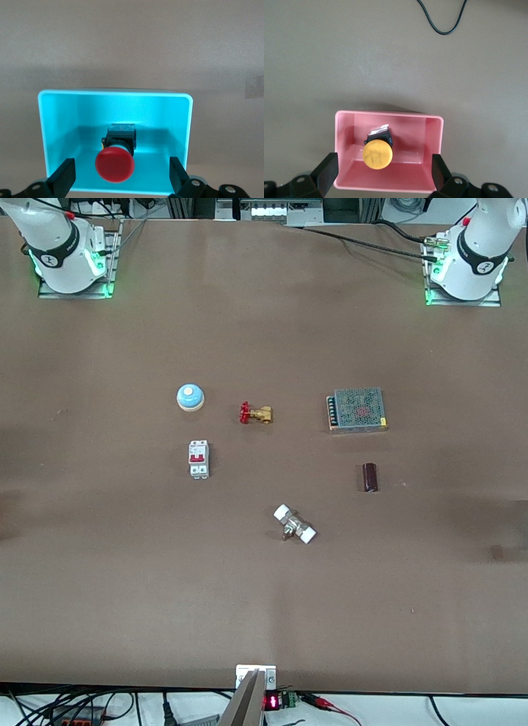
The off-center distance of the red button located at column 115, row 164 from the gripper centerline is 0.3 inches left.
